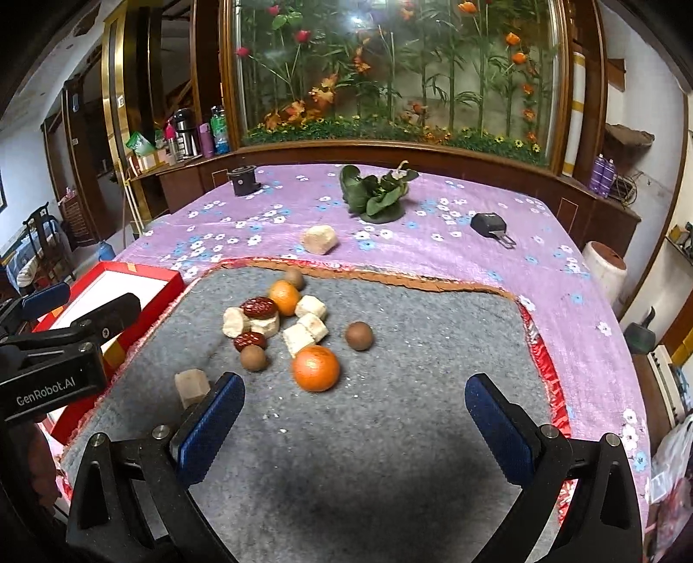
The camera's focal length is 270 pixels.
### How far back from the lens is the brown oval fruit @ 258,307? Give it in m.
It's 0.221 meters away.

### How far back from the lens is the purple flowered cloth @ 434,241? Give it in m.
It's 0.363 meters away.

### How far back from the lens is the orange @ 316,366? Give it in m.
It's 0.178 meters away.

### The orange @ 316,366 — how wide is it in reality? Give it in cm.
Something like 3.3 centimeters.

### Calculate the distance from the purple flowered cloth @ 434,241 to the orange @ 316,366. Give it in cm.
About 26.5 centimeters.

